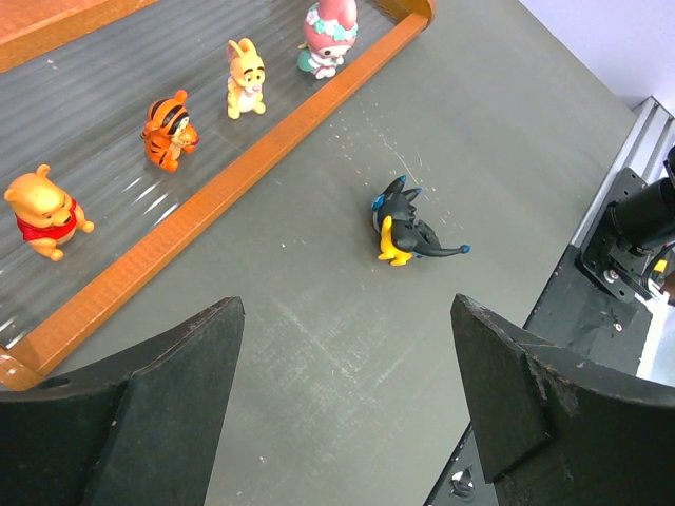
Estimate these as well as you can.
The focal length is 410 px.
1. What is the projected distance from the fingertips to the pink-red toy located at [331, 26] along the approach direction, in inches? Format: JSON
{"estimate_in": 10.0}
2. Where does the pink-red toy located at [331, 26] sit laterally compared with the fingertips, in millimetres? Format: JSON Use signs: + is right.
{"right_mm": -12}
